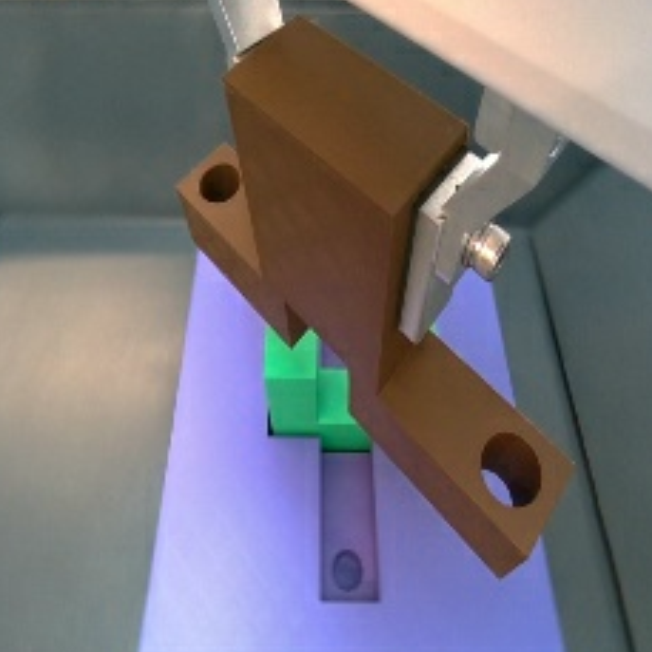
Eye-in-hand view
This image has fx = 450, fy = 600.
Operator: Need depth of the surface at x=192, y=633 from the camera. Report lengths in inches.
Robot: Approx. 9.4 inches.
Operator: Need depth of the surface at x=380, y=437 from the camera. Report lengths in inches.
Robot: Approx. 6.9 inches.
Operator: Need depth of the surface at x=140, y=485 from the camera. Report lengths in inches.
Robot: Approx. 12.8 inches.
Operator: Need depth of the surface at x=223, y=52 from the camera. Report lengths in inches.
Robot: Approx. 13.8 inches.
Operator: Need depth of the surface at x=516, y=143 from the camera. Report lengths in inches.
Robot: Approx. 3.7 inches.
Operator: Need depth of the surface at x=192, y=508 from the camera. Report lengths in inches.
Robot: Approx. 10.5 inches.
